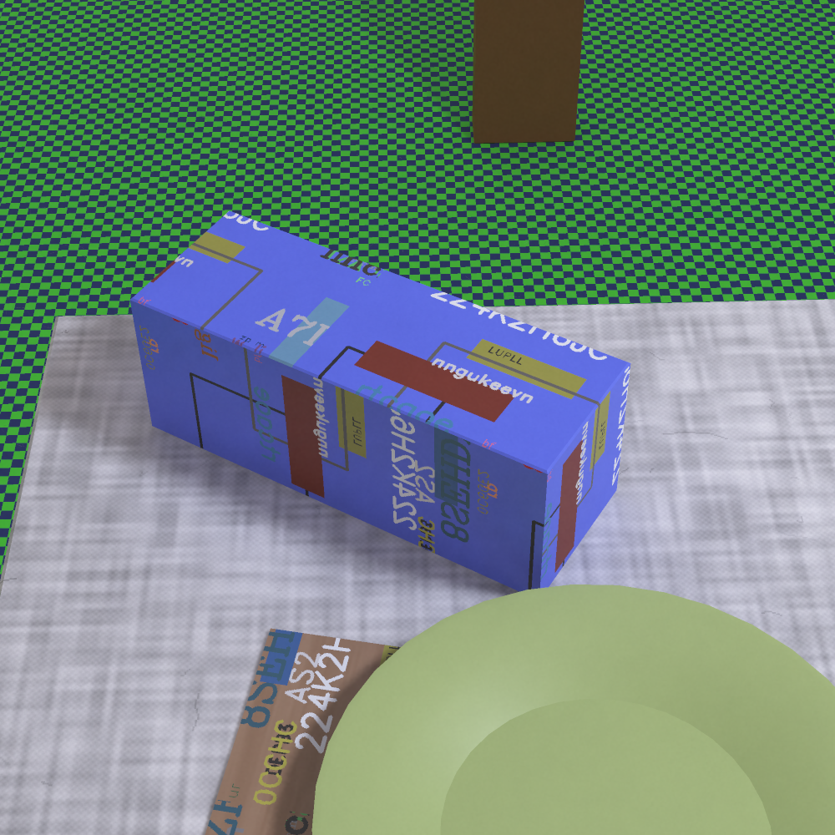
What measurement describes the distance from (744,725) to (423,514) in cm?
14.5

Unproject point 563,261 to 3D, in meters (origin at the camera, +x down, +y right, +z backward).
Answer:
(-0.214, 0.200, -2.225)

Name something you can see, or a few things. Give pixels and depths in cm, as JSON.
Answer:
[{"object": "box", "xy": [384, 398], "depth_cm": 60.2}]

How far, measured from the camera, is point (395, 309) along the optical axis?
0.638 metres

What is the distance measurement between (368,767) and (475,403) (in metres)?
0.138

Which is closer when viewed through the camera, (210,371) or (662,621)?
(662,621)

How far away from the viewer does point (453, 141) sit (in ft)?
7.975

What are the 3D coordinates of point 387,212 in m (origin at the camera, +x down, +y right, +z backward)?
(-0.292, -0.043, -2.308)

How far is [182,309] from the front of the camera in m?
0.639

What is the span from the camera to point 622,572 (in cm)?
63.5

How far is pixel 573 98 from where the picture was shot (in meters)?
2.368

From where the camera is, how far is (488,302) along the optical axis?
216.5cm

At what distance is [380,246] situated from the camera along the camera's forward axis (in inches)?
88.69

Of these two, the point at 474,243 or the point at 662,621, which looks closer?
the point at 662,621

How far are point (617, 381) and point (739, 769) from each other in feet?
0.485

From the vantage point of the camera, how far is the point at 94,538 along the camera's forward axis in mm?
650

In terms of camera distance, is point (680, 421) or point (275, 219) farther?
point (275, 219)

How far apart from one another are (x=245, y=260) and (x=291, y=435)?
0.248ft
